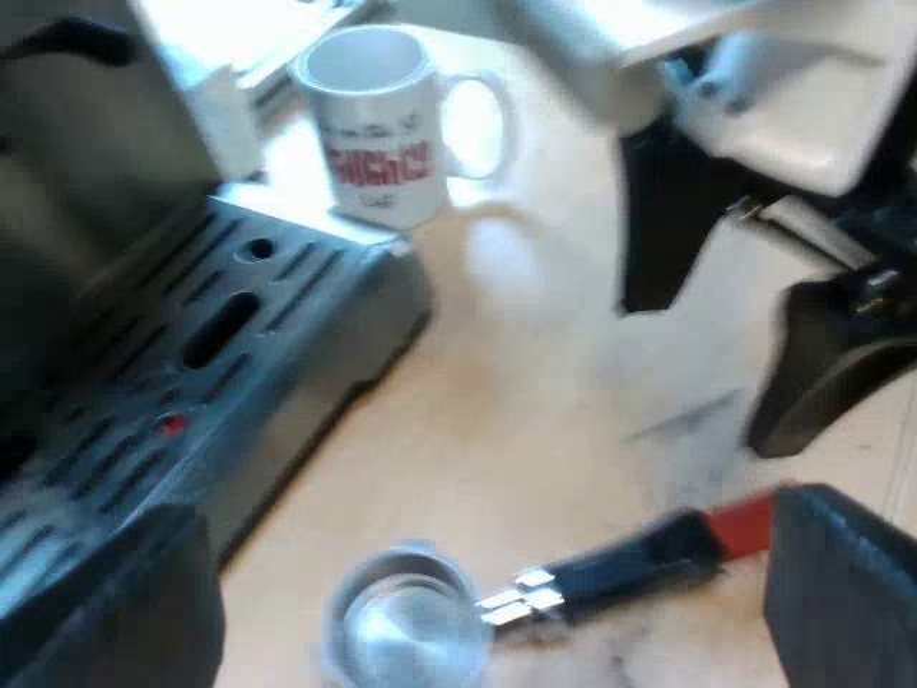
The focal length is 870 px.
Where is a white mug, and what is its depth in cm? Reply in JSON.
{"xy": [380, 129], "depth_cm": 48.9}
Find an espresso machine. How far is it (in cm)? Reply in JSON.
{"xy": [86, 172], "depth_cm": 41.2}
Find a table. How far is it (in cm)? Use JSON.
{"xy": [545, 403], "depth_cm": 44.0}
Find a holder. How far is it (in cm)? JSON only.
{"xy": [409, 631], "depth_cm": 33.9}
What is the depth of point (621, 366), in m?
0.454
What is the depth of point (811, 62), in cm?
20.6
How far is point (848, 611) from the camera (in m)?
0.099
